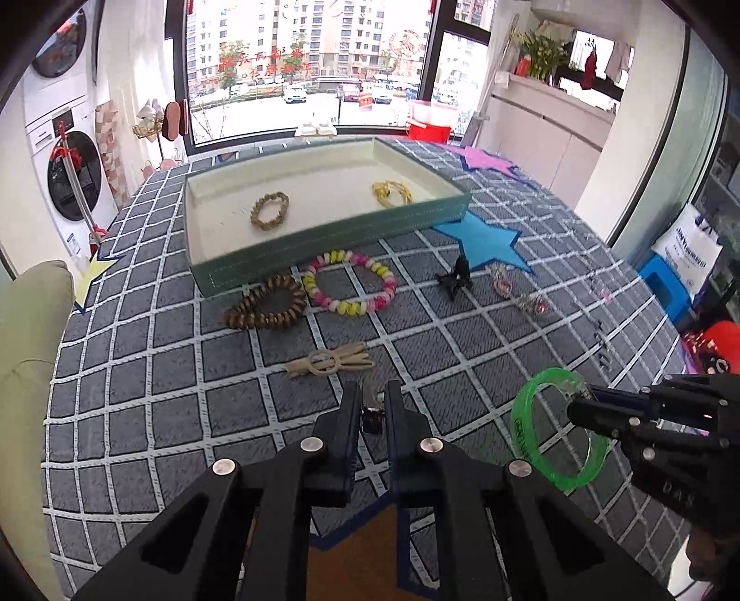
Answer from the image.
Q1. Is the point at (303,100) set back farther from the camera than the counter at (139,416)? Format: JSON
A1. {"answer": true}

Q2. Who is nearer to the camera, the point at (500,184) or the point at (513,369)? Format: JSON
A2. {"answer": "point at (513,369)"}

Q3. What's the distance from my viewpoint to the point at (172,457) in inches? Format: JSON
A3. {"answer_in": 4.8}

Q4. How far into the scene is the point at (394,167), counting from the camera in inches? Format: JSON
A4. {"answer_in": 14.9}

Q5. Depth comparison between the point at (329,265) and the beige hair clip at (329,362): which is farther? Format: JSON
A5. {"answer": "point at (329,265)"}

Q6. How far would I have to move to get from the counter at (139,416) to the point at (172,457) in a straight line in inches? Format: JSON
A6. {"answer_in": 1.6}

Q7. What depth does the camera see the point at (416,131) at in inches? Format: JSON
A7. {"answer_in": 65.7}

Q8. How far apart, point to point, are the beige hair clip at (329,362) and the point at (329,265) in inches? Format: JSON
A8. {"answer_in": 3.7}

